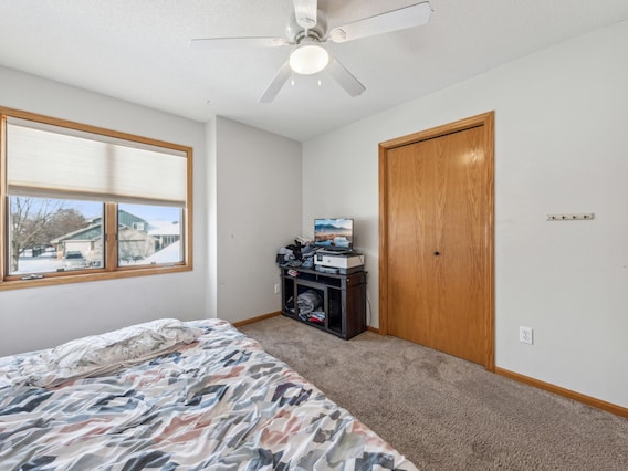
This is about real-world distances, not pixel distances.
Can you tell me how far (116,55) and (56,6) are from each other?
44 centimetres

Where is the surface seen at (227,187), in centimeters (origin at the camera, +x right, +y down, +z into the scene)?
(-105, -58, 318)

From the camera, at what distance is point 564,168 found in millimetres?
1959

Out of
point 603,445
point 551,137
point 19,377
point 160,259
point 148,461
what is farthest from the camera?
point 160,259

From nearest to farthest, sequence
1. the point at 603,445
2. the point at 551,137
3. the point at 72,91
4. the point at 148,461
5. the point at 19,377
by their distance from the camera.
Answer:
the point at 148,461, the point at 19,377, the point at 603,445, the point at 551,137, the point at 72,91

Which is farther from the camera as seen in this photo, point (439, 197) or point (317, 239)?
point (317, 239)

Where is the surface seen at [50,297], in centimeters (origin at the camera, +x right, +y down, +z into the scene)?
(-231, 55, 226)

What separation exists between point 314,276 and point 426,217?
1438 millimetres

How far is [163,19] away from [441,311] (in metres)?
3.19

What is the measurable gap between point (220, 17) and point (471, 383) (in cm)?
312

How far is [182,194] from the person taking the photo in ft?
10.2

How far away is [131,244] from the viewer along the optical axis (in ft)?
9.21

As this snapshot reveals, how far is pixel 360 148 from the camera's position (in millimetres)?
3222

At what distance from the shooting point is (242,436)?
0.89 meters

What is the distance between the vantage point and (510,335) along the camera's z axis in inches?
86.7

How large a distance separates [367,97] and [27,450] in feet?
10.3

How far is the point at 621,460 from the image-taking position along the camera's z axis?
1.42 meters

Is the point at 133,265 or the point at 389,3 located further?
the point at 133,265

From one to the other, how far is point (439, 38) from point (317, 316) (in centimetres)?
283

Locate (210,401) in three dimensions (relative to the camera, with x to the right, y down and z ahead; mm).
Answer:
(-417, 668, 1056)

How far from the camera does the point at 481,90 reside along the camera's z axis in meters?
2.33

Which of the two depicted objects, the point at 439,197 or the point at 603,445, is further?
the point at 439,197

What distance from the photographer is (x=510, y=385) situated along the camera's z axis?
6.80ft
